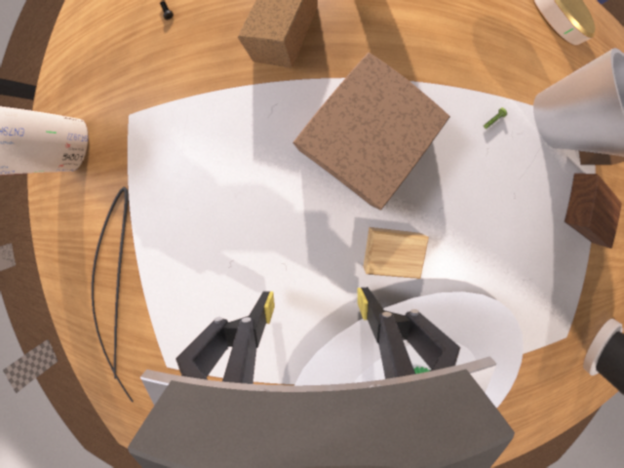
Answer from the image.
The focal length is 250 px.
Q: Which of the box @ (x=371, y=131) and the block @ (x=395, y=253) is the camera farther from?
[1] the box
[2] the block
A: [2] the block
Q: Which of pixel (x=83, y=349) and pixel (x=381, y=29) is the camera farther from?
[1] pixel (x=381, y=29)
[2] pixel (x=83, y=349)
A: [2] pixel (x=83, y=349)
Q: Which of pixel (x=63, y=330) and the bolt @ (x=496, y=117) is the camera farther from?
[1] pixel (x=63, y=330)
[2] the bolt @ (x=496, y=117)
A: [1] pixel (x=63, y=330)
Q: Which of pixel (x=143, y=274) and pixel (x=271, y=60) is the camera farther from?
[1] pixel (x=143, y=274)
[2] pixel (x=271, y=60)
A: [1] pixel (x=143, y=274)
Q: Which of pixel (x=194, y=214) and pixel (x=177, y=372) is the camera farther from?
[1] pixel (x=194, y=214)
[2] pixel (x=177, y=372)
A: [2] pixel (x=177, y=372)
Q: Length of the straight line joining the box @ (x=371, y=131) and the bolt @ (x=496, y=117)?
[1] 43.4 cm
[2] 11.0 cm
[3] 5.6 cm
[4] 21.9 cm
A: [2] 11.0 cm
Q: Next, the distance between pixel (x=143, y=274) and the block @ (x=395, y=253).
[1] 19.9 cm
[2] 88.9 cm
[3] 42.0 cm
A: [1] 19.9 cm
